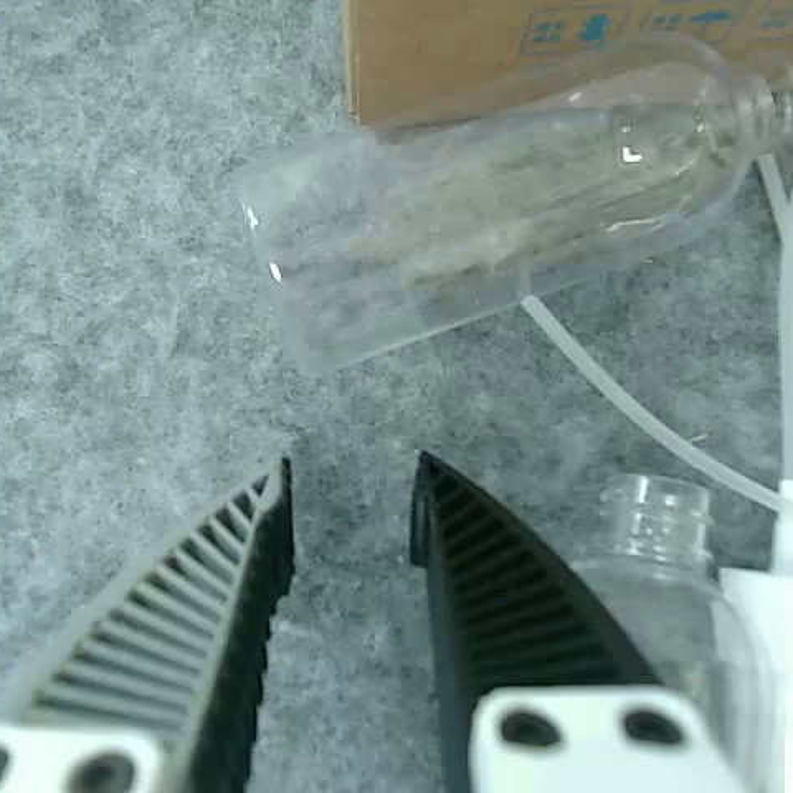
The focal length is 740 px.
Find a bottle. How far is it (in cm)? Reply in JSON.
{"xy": [402, 230], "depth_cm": 16.4}
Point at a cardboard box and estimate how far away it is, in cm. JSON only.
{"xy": [413, 50], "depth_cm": 16.6}
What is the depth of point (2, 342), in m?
0.178
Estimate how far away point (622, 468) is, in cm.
16.6
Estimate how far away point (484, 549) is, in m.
0.109
